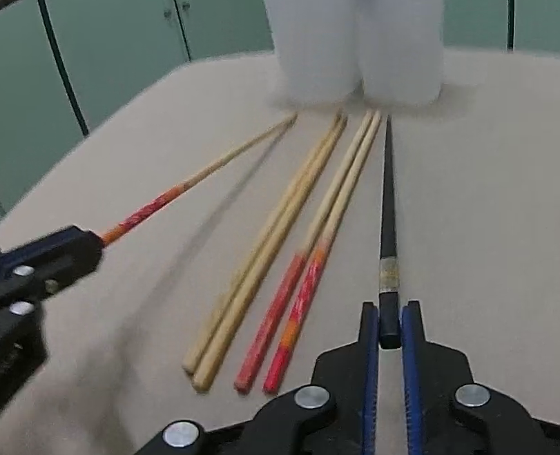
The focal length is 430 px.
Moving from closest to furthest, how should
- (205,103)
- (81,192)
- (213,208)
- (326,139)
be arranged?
(213,208) < (326,139) < (81,192) < (205,103)

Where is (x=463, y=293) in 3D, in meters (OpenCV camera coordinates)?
(0.081, 0.030, 0.175)

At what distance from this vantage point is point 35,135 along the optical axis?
130.3 centimetres

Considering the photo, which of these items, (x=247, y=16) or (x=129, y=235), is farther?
(x=247, y=16)

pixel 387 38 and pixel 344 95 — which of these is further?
pixel 344 95

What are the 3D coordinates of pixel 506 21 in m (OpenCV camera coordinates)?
(0.820, -0.791, 1.301)

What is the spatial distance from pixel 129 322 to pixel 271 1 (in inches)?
10.19

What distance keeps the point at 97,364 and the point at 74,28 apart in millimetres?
1417

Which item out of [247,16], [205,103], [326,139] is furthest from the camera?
[247,16]

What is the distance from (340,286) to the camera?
198 mm

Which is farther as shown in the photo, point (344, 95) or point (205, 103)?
point (205, 103)

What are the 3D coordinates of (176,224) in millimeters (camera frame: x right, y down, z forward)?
(-68, -2, 271)

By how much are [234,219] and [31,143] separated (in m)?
1.393

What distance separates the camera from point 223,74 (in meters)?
0.487

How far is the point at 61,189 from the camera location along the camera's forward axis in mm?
362

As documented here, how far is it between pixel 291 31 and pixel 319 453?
32.2cm

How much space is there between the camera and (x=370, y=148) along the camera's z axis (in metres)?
0.288

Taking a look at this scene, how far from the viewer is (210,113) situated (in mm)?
399

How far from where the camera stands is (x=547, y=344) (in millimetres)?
142

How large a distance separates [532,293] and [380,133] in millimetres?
174

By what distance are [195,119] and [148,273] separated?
203mm

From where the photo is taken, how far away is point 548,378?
5.16 inches

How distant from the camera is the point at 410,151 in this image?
10.69 inches
